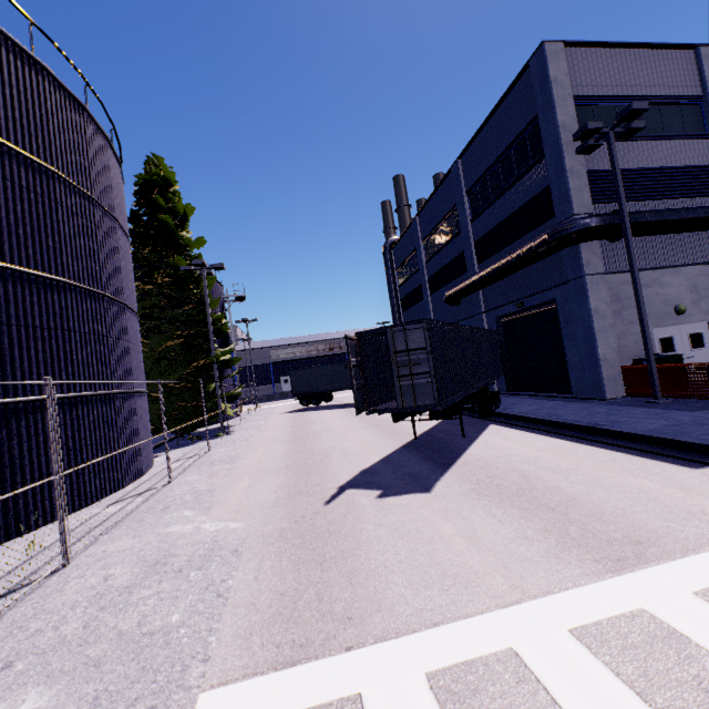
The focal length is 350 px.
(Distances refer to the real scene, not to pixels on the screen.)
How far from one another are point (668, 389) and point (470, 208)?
14989 mm

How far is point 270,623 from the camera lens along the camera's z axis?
3.96 m

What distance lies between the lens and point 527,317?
61.8ft

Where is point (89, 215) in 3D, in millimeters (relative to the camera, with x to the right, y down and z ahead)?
(-8198, -4296, 10953)

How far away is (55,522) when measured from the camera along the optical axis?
8375 millimetres

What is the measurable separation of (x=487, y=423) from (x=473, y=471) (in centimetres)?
579

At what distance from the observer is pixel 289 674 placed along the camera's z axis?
3232 millimetres

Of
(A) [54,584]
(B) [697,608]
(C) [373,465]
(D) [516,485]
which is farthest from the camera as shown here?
(C) [373,465]

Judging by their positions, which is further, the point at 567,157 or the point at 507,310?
the point at 507,310

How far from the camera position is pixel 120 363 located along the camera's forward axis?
457 inches

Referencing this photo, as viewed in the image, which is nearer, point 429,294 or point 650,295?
point 650,295

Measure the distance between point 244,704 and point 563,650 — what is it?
2768 mm

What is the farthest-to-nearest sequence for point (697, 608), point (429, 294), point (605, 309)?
point (429, 294)
point (605, 309)
point (697, 608)

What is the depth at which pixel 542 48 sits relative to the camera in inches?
587

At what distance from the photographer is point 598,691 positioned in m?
2.67

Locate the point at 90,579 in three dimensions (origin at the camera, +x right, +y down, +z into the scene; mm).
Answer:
(-3951, 3371, 5301)

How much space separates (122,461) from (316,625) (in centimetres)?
979

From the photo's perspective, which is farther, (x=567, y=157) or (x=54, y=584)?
(x=567, y=157)

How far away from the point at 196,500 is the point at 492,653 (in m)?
7.51

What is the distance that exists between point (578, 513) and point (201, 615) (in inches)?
215

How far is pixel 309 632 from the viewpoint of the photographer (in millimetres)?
3734

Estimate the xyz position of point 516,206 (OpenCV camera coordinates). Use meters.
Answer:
(8.27, -7.54, 18.06)

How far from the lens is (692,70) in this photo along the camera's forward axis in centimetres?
1631
